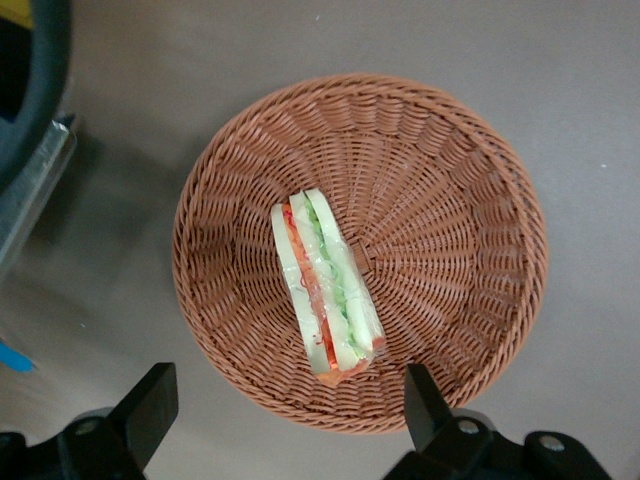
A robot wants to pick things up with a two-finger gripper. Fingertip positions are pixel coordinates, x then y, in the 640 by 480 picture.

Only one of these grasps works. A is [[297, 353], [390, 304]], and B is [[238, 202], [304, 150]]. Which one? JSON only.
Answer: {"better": "A", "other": "misses"}

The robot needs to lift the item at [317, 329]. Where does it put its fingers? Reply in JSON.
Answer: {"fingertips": [[289, 316], [370, 281]]}

